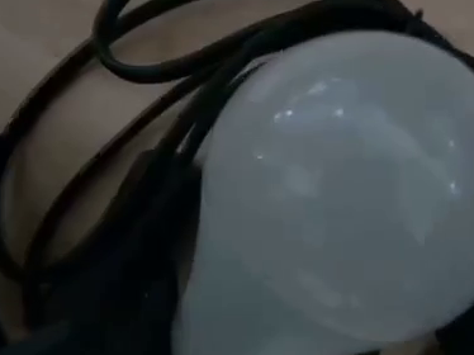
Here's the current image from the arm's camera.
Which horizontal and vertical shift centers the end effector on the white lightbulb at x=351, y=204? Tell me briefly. About 0.4 cm to the right and 3.3 cm up.
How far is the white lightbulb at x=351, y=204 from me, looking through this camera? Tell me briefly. Approximately 6.6 cm.
